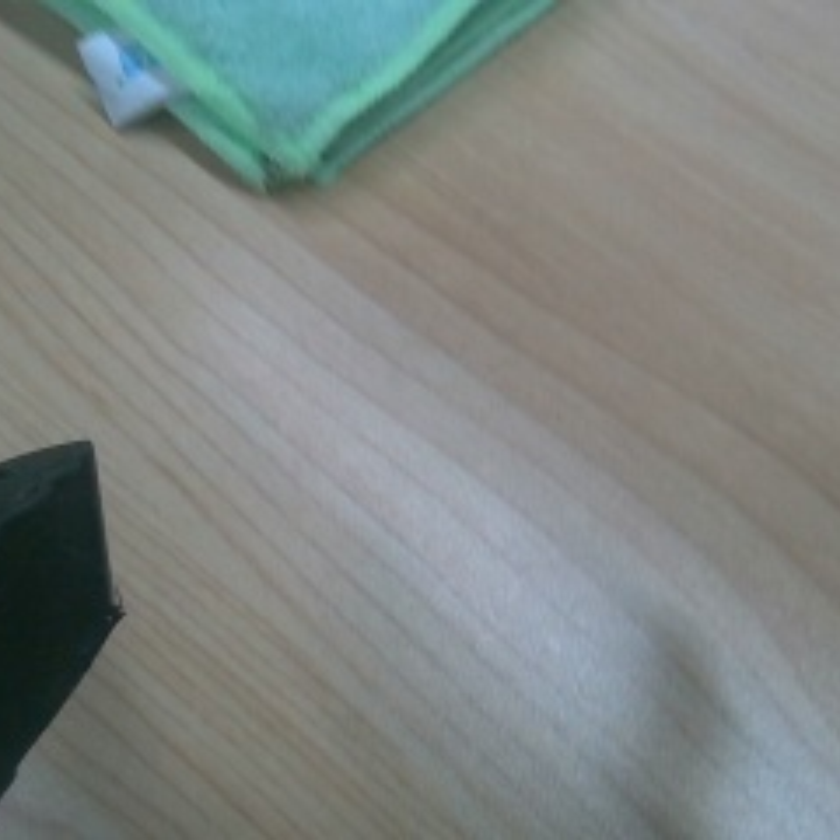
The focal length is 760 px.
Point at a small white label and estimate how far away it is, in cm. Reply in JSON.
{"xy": [138, 92], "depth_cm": 17.2}
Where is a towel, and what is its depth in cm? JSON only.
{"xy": [302, 75], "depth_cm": 17.0}
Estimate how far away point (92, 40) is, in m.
0.17
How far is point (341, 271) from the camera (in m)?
0.16
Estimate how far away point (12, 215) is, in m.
0.17
